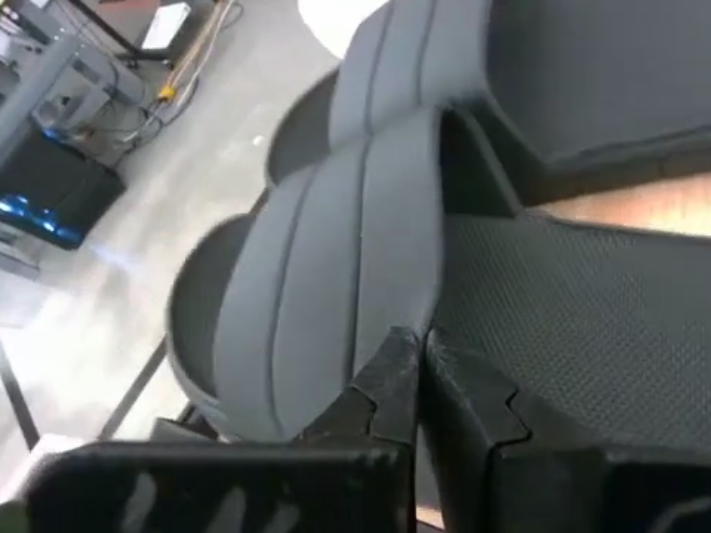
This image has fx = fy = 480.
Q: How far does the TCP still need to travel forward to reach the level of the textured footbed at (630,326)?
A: 0.020 metres.
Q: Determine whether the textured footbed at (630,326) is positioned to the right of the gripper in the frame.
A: Yes.
